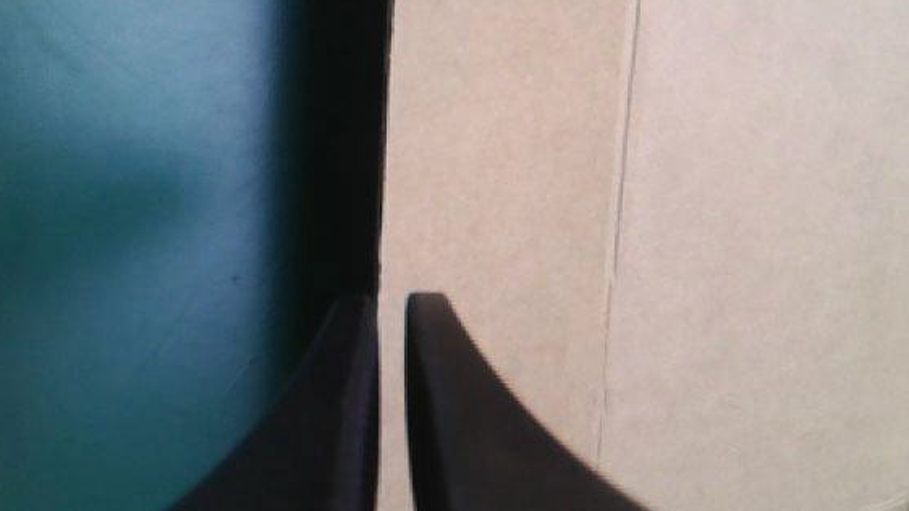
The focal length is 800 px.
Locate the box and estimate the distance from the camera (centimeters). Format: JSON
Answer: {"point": [683, 120], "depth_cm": 24.0}
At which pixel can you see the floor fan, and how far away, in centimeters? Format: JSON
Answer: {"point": null, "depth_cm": null}
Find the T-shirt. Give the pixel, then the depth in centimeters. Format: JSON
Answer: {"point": null, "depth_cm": null}
